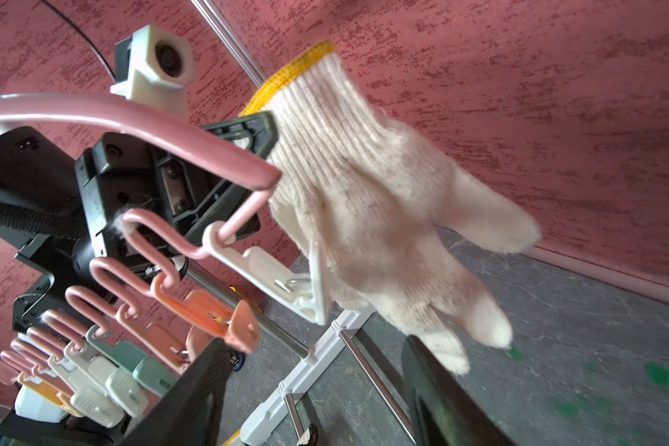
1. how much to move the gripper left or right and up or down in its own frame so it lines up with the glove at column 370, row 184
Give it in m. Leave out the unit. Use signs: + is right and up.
[0.027, 0.035]
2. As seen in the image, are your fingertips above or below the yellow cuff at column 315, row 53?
below
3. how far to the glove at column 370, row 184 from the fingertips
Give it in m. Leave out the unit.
0.073
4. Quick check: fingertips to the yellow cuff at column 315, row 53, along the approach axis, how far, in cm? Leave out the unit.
7.6
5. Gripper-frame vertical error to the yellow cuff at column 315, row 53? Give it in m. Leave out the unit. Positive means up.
0.088
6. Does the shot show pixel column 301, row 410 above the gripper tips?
no
